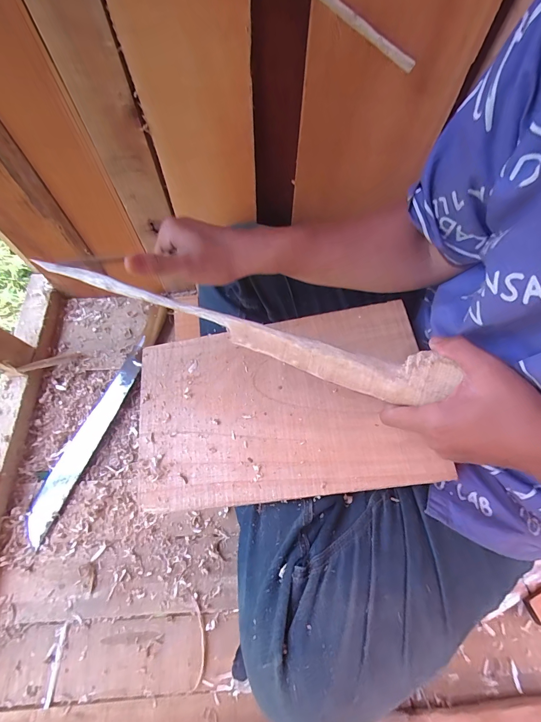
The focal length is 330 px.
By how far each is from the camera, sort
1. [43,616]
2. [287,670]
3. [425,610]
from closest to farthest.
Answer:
[287,670] < [425,610] < [43,616]

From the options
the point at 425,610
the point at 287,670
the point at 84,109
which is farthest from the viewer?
the point at 84,109

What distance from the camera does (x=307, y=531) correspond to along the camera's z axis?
0.318 m

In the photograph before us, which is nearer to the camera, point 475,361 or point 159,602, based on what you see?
point 475,361

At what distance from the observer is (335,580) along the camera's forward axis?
11.18 inches

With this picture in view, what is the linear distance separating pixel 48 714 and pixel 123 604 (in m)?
0.131

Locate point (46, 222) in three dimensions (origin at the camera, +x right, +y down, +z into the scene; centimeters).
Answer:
(-31.7, -19.5, 46.6)

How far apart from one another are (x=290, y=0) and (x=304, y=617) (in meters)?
0.518

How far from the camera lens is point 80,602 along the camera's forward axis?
1.479ft

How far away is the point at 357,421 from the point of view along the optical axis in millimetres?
348

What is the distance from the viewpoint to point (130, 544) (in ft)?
1.581

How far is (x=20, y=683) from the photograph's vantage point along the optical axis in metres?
0.415

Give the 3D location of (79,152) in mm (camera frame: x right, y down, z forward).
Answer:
(-222, -242, 382)

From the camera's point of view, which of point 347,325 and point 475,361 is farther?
point 347,325

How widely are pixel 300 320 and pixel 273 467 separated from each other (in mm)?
175

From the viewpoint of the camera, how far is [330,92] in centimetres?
33.3

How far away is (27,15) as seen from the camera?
28.8 cm

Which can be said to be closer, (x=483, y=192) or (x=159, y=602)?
(x=483, y=192)

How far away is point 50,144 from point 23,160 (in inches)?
1.70

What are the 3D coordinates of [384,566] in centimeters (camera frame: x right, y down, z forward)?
(10.3, 18.5, 29.7)

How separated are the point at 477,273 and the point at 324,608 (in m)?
0.338

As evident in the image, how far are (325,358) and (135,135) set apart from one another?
0.328 meters

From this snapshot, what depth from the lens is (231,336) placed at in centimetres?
30.7
